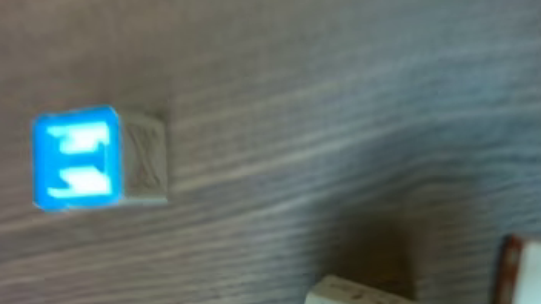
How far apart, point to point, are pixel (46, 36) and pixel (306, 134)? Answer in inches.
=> About 4.6 in.
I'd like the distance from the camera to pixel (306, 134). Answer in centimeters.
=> About 17.5 cm.
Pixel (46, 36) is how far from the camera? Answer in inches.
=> About 8.4 in.
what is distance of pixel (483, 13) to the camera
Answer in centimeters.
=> About 15.9 cm.
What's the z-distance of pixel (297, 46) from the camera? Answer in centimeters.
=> About 17.9 cm.
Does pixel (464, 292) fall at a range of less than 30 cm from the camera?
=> Yep.
